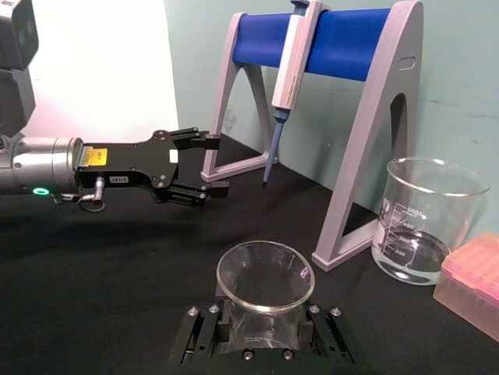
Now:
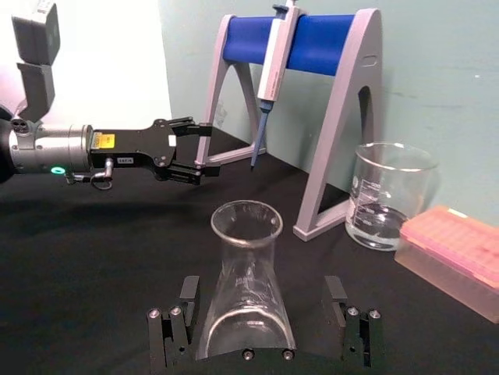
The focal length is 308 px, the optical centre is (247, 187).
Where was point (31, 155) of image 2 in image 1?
[8, 175]
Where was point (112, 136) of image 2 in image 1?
[104, 151]
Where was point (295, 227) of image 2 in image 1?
[314, 255]
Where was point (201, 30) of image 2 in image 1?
[209, 30]
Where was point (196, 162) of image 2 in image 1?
[202, 174]
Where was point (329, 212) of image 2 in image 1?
[353, 236]
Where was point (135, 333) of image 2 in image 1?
out of view
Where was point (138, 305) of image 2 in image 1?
[127, 354]
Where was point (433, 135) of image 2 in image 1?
[479, 150]
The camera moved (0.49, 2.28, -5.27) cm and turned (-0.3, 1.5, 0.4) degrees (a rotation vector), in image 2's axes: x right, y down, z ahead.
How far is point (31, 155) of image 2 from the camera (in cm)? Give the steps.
Match in image 1: (8, 175)
Lens distortion: small
Without the rotation = (8, 175) rotated by (0.3, -1.5, -0.4) degrees = (-5, 175)
Shift in x = -5 − 31 = -36 px
Pixels from centre = -5 − 247 = -252 px
Depth = (focal length × move right − pixels from centre × move ahead) ÷ shift = (308 × 0.49 − (-252) × (-5.27)) ÷ (-36) = (150.92 − 1328.04) ÷ (-36) = -1177.12 ÷ (-36) = 32.7 cm
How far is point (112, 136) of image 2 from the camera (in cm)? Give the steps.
Match in image 1: (104, 151)
Lens distortion: small
Without the rotation = (104, 151) rotated by (0.3, -1.5, -0.4) degrees = (94, 150)
Shift in x = 94 − 112 = -18 px
Pixels from centre = 94 − 247 = -153 px
Depth = (focal length × move right − pixels from centre × move ahead) ÷ shift = (308 × 0.49 − (-153) × (-5.27)) ÷ (-18) = (150.92 − 806.31) ÷ (-18) = -655.39 ÷ (-18) = 36.4 cm
